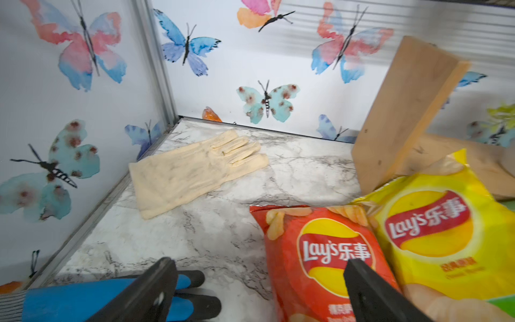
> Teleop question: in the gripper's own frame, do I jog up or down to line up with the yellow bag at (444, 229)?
down
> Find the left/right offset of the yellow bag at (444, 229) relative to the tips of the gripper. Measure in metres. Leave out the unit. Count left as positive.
-0.191
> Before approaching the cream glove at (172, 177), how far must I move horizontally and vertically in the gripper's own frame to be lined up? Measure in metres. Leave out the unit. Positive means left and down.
[+0.157, +0.078]
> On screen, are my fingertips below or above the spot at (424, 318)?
above
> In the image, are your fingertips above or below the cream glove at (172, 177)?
below
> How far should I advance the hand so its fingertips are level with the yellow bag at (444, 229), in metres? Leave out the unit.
0.075
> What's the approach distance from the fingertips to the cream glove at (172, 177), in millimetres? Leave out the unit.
217
